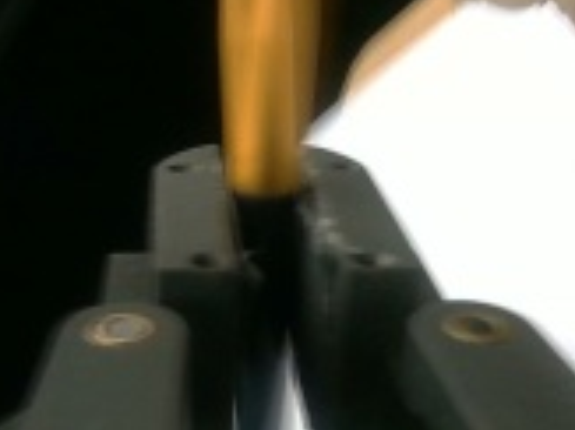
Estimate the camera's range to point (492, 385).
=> about 0.068 meters
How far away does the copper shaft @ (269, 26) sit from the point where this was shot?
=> about 0.100 meters
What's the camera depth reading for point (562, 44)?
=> about 0.342 meters
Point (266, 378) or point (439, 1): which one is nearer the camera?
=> point (266, 378)
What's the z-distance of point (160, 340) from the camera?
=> about 0.072 meters
